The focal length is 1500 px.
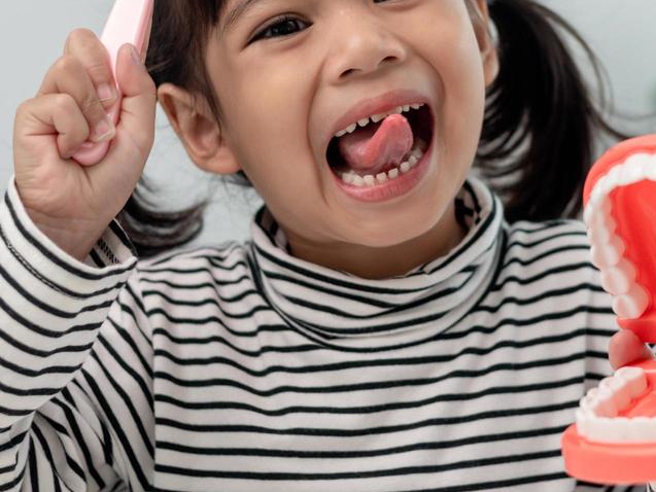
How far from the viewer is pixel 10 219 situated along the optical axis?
84 centimetres

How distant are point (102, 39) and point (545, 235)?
406mm

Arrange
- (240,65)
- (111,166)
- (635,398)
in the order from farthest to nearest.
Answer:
(240,65) → (111,166) → (635,398)

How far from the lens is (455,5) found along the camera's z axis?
3.30ft

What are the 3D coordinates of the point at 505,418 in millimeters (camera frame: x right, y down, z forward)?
(123, 120, 1041)

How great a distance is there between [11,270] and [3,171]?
296mm

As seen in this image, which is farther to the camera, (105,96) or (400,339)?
(400,339)

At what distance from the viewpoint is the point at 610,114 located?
1341 mm

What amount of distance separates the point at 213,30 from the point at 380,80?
0.13m

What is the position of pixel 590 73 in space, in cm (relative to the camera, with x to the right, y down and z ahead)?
(33, -22, 188)

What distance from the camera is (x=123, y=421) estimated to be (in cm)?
103

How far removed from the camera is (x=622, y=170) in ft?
2.26

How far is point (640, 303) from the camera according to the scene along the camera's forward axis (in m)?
0.75

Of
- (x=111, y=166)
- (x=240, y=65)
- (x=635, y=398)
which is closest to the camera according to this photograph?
(x=635, y=398)

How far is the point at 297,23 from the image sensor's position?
993mm

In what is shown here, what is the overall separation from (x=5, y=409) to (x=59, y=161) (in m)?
0.15

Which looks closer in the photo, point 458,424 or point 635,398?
point 635,398

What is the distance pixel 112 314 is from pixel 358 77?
0.24 meters

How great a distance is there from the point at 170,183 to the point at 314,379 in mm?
288

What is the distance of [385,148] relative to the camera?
97 centimetres

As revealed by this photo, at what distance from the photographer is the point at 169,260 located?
3.71ft

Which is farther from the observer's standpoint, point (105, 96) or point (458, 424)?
point (458, 424)

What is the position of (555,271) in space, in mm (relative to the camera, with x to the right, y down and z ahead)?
(167, 19, 1092)
